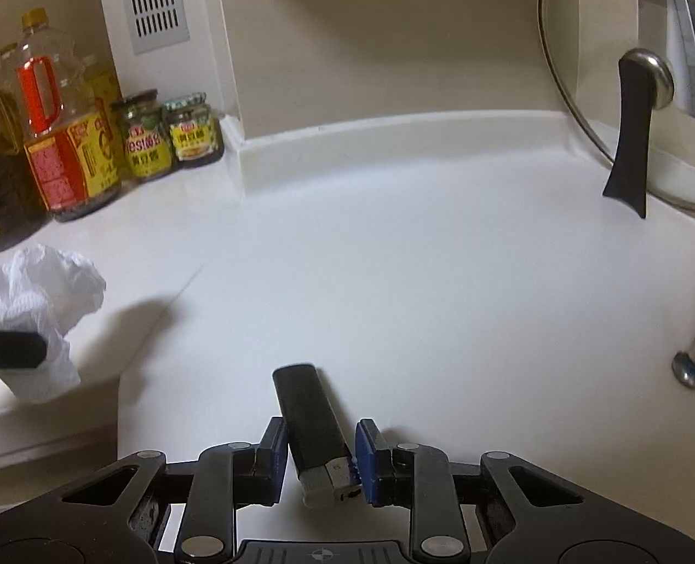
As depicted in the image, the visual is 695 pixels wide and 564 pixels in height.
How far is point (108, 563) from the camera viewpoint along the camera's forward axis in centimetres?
4.3

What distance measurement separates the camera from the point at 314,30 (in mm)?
352

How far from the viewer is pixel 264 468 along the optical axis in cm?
9.0

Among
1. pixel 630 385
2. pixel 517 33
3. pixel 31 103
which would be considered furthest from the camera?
pixel 517 33

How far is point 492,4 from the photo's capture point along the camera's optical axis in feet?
1.268

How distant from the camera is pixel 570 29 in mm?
428

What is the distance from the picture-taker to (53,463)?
0.257 m

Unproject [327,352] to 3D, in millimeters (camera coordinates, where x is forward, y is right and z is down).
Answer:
(222, -11, 38)

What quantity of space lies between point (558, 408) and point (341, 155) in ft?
1.074

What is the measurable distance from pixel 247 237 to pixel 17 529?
30.8 centimetres

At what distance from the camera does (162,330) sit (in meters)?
0.246

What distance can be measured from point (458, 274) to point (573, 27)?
45.7 cm

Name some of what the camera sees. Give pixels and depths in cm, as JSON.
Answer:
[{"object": "black lighter", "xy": [309, 423], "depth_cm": 14.5}]

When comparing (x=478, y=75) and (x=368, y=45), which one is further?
(x=478, y=75)

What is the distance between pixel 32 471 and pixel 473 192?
48.8 cm

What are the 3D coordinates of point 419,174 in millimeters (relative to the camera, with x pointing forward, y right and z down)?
(431, 78, -117)

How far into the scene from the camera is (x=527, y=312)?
24.0 centimetres
